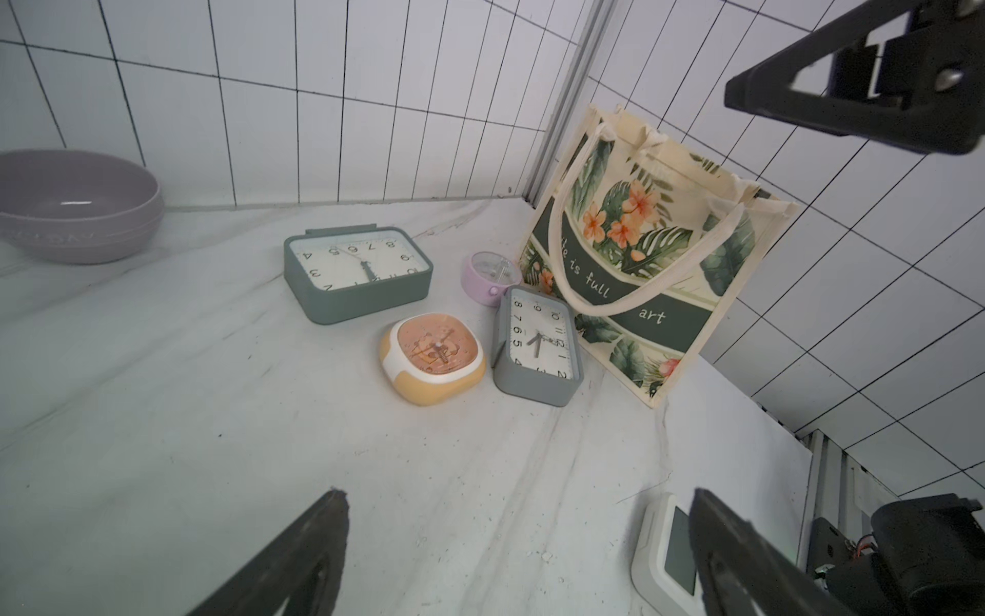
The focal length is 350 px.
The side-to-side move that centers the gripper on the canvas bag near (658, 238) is 0.164 metres right.
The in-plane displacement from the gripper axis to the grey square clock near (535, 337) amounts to 0.031 metres right and 0.129 metres down.
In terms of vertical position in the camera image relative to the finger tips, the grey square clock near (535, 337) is further up.
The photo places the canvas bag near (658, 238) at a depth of 0.383 metres.
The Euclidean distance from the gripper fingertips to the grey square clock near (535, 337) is 0.324 metres.
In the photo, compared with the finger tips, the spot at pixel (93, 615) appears lower.
